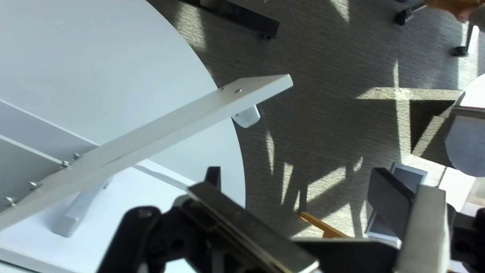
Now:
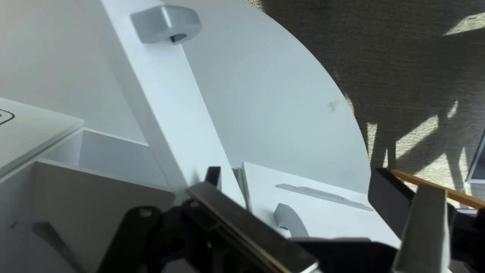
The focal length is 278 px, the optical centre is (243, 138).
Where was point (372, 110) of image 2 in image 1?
[290, 152]
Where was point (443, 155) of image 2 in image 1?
[347, 205]
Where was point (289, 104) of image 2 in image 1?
[174, 101]
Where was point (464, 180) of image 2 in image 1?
[363, 232]
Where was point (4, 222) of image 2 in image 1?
out of view
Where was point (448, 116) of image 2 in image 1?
[354, 170]
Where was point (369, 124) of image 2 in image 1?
[286, 164]
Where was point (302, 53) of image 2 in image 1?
[192, 58]
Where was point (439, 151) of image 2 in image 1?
[344, 201]
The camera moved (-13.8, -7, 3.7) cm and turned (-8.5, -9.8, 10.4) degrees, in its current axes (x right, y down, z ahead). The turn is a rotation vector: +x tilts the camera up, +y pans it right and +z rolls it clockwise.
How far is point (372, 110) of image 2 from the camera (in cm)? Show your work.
In image 1: (290, 152)
Lens distortion: small
Without the rotation = (290, 152) rotated by (8.5, 9.8, -10.4) degrees = (339, 97)
Disparity in x = 339 - 372 = -33 px
Pixels from centre = 339 - 243 = 96 px
Depth = (focal length * move right - pixels from centre * move ahead) / disparity = (278 * (-13.8) - 96 * 3.7) / (-33) = (-3836.4 - 355.2) / (-33) = -4191.6 / (-33) = 127.0 cm
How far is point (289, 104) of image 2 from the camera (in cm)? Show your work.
In image 1: (174, 101)
Lens distortion: small
Without the rotation = (174, 101) rotated by (8.5, 9.8, -10.4) degrees = (212, 69)
Disparity in x = 212 - 289 = -77 px
Pixels from centre = 212 - 243 = -31 px
Depth = (focal length * move right - pixels from centre * move ahead) / disparity = (278 * (-13.8) - (-31) * 3.7) / (-77) = (-3836.4 - (-114.7)) / (-77) = -3721.7 / (-77) = 48.3 cm
